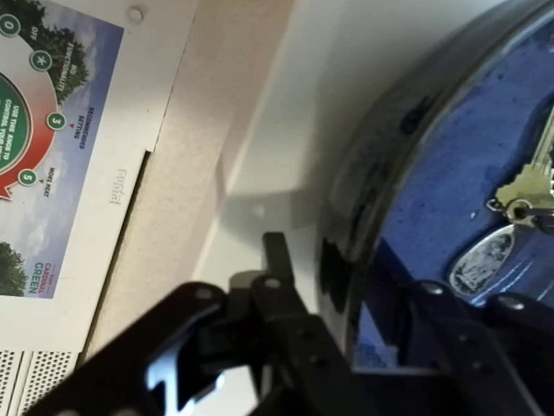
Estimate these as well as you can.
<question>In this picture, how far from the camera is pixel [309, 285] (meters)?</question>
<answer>0.212 meters from the camera.</answer>
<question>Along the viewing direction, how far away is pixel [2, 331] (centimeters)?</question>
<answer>It's about 34.2 centimeters away.</answer>
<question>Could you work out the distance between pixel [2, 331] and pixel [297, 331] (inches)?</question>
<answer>Looks like 13.0 inches.</answer>
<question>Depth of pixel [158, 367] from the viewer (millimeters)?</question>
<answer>Looks like 91 millimeters.</answer>
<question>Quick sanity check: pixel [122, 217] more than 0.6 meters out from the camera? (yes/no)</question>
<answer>no</answer>
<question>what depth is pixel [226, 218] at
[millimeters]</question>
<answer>Approximately 180 millimeters.</answer>
